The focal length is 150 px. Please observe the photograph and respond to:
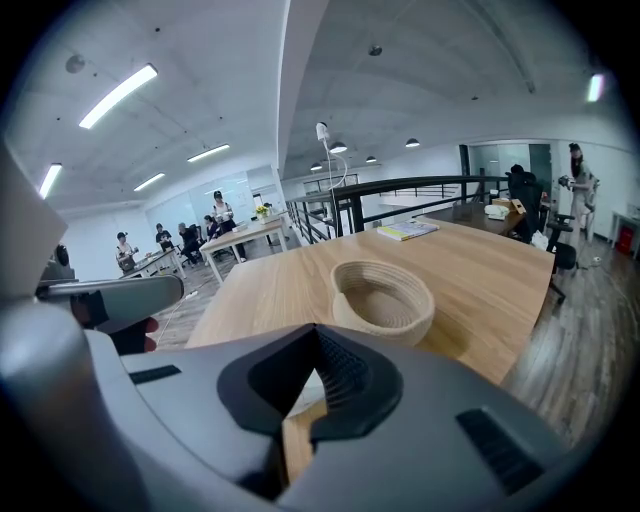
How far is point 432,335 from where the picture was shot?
0.678ft

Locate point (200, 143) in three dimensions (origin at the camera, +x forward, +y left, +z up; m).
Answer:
(2.715, 2.947, 2.737)

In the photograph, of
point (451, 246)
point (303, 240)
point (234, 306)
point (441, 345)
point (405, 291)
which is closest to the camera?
point (441, 345)

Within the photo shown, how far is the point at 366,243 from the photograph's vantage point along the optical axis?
66.0 cm

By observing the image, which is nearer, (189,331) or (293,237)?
(189,331)

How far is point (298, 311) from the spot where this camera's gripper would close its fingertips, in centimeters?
26.2

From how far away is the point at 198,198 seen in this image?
160.20 inches

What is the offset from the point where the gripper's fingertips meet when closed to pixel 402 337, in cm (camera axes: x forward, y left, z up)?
(5.3, -11.2, -5.3)

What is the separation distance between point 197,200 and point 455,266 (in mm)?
6015

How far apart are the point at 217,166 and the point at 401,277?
5.583 meters

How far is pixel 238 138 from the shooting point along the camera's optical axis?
3.216 metres

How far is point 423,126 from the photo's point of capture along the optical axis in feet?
10.570

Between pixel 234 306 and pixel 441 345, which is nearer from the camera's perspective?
pixel 441 345

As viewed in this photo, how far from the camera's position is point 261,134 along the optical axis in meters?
3.383

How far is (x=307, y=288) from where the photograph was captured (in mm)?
434

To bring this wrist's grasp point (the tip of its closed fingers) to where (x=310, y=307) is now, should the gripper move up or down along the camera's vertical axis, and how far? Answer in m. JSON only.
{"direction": "down", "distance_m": 0.082}

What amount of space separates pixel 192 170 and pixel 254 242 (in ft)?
10.300

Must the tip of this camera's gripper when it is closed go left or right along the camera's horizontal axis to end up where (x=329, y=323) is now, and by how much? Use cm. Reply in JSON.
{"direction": "right", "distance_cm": 3.1}

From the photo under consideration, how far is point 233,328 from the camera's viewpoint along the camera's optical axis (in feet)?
1.063

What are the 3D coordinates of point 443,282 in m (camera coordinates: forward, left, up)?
(0.315, -0.318, -0.076)

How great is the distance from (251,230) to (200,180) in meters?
4.123

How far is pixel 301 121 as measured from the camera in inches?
136.30

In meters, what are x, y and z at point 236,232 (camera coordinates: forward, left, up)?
(1.949, 1.135, 0.278)

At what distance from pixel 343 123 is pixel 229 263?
516.5cm

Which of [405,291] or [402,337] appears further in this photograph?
[405,291]

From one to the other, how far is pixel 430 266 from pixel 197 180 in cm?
590.4

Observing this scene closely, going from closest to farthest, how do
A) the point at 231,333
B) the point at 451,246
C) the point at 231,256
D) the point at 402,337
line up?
1. the point at 402,337
2. the point at 231,333
3. the point at 451,246
4. the point at 231,256
